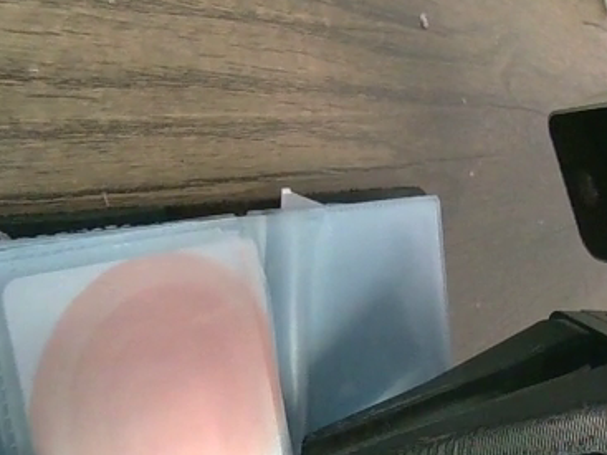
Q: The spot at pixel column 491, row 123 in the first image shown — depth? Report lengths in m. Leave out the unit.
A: 0.262
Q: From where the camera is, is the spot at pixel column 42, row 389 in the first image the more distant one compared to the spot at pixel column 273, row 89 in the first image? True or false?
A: False.
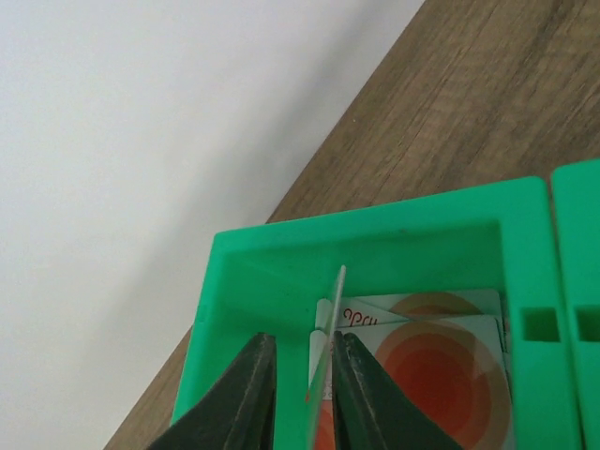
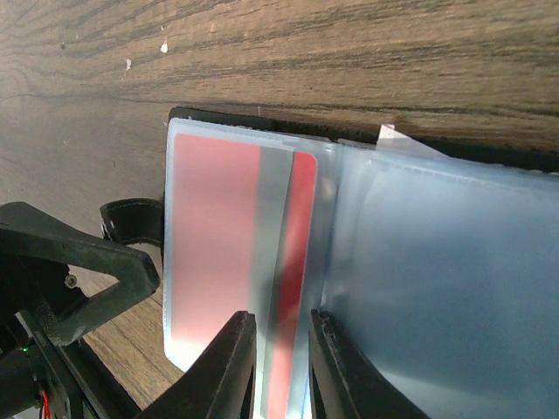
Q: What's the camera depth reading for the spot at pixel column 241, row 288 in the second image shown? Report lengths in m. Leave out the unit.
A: 0.150
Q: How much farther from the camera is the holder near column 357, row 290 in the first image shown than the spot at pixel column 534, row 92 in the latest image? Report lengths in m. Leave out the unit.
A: 0.100
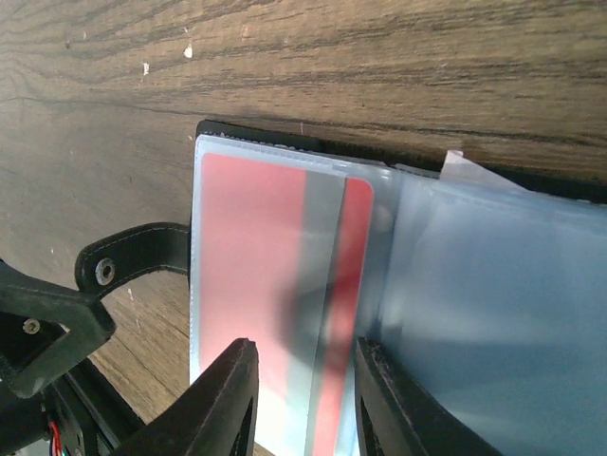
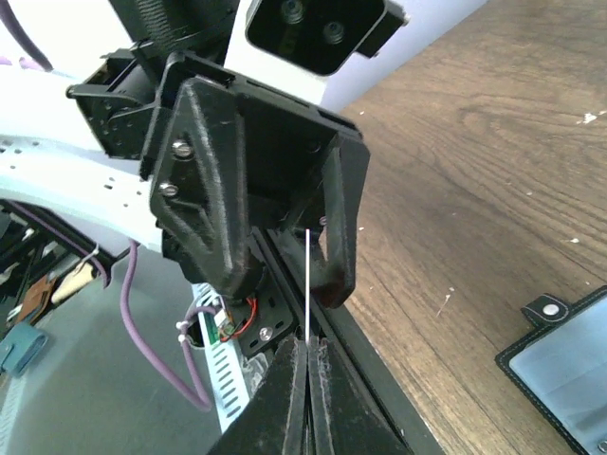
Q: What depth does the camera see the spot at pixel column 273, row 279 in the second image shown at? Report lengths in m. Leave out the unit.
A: 0.161
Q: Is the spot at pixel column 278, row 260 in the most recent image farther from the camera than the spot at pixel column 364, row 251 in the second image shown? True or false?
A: True.
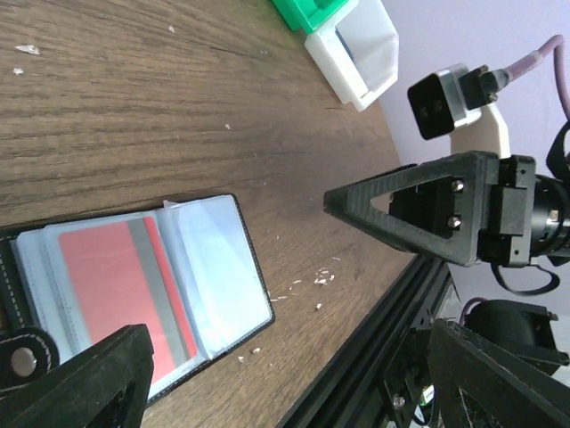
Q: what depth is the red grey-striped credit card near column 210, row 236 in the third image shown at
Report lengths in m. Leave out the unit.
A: 0.110
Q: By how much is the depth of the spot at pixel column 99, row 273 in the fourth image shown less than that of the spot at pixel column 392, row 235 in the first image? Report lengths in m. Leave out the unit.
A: 0.043
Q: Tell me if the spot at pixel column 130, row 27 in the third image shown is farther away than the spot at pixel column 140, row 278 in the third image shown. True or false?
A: True.
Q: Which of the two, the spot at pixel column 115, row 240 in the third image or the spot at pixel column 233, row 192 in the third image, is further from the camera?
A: spot at pixel column 115, row 240 in the third image
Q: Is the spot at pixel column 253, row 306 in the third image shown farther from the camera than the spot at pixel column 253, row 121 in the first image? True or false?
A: False.
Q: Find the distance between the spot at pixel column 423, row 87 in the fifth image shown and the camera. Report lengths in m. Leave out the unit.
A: 0.580
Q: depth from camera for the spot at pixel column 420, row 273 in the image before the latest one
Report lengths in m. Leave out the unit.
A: 0.371
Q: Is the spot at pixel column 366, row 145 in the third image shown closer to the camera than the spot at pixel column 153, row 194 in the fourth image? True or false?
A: True.
